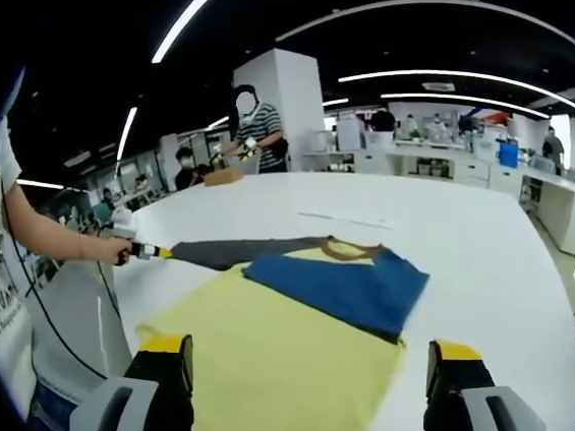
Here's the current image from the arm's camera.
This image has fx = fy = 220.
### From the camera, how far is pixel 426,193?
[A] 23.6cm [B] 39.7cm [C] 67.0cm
[C]

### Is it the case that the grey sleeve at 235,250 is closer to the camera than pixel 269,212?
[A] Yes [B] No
[A]

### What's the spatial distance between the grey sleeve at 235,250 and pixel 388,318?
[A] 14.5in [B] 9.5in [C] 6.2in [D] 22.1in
[A]

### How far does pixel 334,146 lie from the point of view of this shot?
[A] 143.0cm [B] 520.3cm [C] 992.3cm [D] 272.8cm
[D]

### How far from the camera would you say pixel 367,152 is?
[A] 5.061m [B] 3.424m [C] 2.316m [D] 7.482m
[C]

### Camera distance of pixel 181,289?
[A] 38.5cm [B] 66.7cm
[A]

